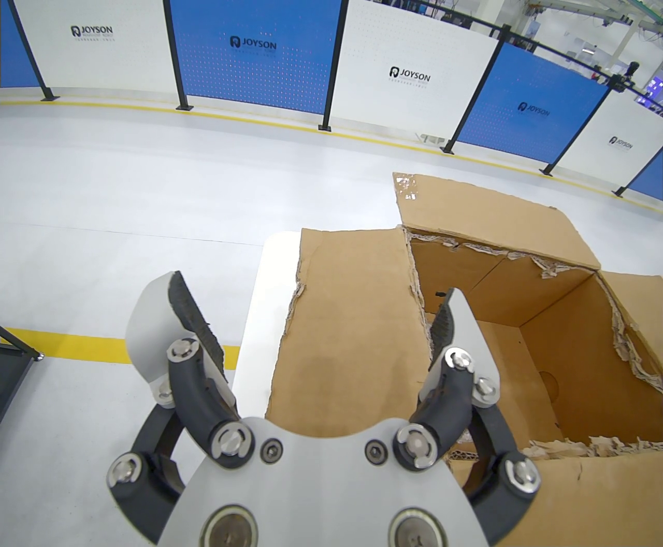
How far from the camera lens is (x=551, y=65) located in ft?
6.80

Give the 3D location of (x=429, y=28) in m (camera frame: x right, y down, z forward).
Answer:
(0.920, -2.131, 1.939)

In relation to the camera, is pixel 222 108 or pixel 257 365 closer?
pixel 257 365

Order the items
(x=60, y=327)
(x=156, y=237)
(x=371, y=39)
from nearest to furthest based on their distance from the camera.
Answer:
(x=60, y=327), (x=156, y=237), (x=371, y=39)

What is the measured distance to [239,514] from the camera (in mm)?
61

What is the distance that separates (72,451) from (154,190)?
136.0 centimetres

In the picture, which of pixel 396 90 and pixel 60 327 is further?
pixel 396 90

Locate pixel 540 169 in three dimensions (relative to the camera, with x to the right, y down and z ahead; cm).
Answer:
(279.1, -139.6, 297.2)

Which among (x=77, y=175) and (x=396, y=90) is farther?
(x=396, y=90)

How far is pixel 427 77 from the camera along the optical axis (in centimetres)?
222.2

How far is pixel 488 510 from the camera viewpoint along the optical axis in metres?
0.07

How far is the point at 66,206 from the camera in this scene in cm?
127.1

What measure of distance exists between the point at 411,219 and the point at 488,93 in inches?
121.52

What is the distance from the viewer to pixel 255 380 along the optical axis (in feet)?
1.00

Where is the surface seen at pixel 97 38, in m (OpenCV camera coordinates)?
(-1.919, -2.069, 1.837)

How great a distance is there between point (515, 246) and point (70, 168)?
7.539ft

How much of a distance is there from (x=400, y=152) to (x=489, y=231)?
2637 millimetres

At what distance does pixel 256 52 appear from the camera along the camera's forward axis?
2.06 metres

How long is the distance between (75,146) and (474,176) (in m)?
3.45

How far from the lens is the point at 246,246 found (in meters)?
1.32

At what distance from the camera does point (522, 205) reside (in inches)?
14.30

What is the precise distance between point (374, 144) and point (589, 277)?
2.63 m

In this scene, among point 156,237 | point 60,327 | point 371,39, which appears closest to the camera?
point 60,327
